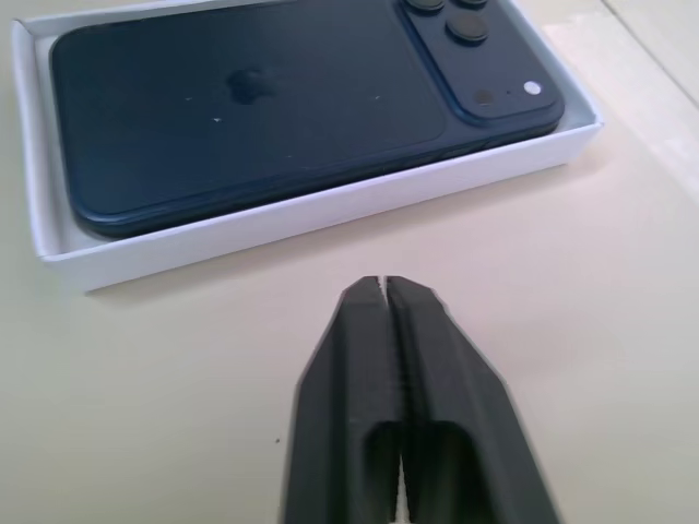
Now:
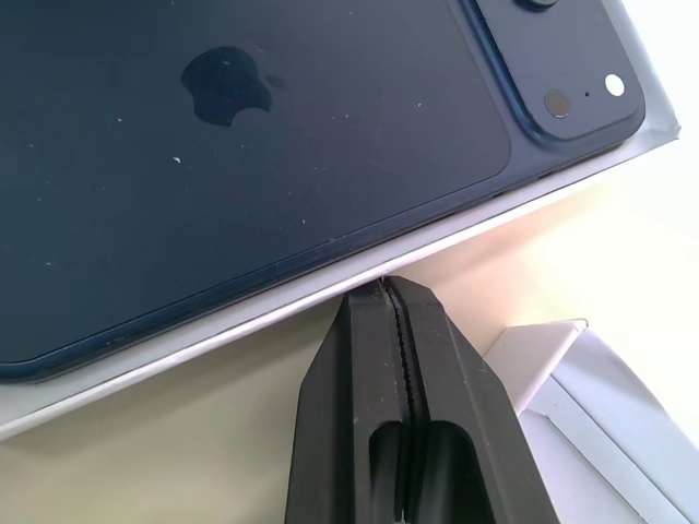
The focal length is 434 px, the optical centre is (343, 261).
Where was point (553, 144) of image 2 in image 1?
moved
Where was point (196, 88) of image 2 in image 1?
moved
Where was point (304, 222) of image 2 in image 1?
moved
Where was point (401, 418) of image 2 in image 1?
on the gripper
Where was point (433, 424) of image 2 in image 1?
on the gripper
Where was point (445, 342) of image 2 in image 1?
on the gripper
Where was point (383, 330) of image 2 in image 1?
on the gripper
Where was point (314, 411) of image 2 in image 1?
on the gripper
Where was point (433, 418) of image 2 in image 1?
on the gripper
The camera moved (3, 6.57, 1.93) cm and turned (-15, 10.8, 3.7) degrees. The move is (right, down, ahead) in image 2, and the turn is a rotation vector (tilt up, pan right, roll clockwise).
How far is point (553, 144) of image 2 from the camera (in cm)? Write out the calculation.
In image 1: it moved, so can't triangulate
Depth ≈ 10.1 cm
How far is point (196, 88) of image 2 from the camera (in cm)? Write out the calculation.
In image 1: it moved, so can't triangulate
Depth ≈ 8.0 cm
